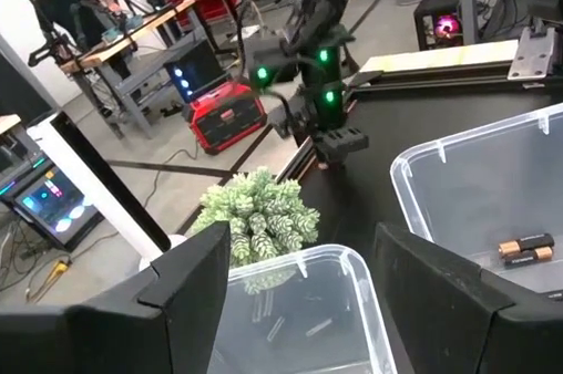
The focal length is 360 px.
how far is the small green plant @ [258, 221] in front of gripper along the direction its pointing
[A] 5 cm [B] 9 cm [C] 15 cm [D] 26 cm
[D]

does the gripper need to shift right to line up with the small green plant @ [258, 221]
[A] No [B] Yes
[A]

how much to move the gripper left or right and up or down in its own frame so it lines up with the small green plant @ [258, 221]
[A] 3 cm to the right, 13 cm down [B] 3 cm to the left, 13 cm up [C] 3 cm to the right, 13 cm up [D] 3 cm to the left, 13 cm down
[D]

